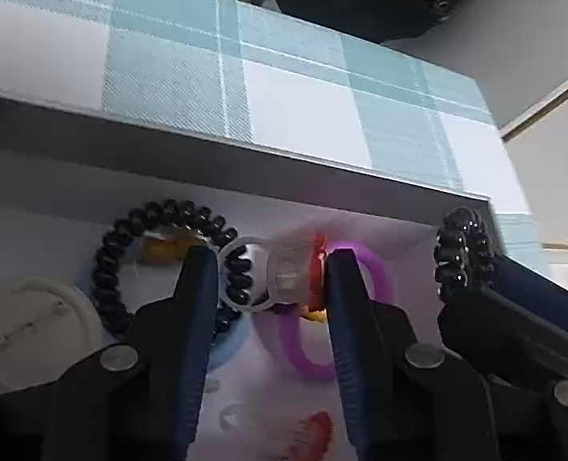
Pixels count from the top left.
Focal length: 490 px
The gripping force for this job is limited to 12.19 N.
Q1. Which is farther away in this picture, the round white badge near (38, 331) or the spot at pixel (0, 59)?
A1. The spot at pixel (0, 59)

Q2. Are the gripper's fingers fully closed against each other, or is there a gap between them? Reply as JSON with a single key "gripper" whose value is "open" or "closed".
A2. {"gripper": "open"}

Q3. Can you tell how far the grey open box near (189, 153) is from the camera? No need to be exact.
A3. 135 mm

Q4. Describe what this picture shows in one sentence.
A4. Two black gripper fingers are around a small clear and red item above an open box that holds coiled black bands, a purple ring and a round white object, with a checked cloth beside it.

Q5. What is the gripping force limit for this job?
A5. 12.19 N

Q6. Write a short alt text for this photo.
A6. Gripper over a box of small items

